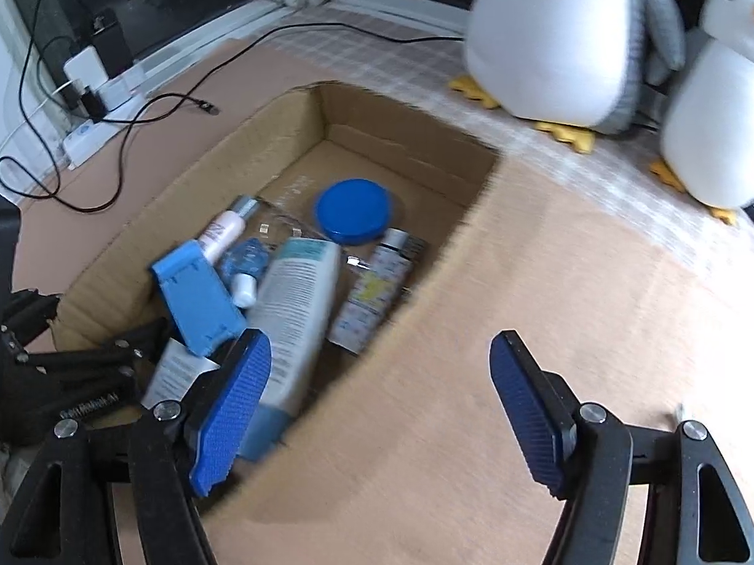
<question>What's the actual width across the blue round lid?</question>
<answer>5.3 cm</answer>
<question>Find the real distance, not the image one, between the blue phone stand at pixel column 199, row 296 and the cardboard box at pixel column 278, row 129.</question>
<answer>13.7 cm</answer>
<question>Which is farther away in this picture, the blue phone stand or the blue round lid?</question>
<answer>The blue round lid</answer>
